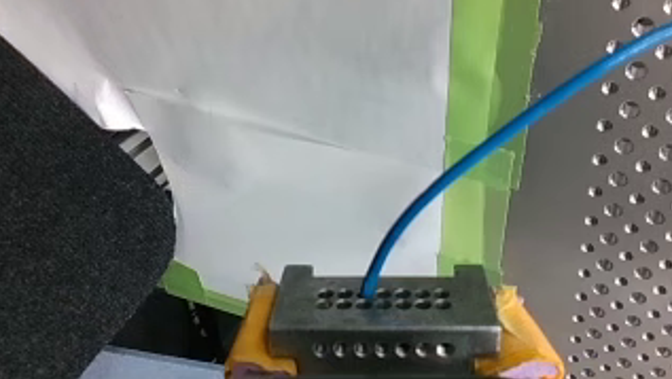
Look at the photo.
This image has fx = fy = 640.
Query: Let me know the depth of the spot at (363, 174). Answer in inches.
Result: 15.9 inches from the camera.
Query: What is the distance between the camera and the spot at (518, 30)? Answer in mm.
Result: The depth is 293 millimetres.
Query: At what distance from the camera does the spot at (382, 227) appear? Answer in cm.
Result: It's 42.1 centimetres away.
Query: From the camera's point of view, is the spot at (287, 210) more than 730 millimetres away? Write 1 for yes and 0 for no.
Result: 0
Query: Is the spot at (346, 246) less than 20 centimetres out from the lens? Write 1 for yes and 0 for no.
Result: 0
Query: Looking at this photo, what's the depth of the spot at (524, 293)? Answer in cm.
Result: The depth is 39.4 centimetres.
